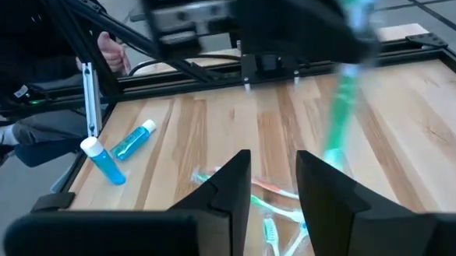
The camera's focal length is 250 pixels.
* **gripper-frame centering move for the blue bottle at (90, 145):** left: 0.236 m / down: 0.108 m
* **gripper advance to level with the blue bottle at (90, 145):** 0.220 m
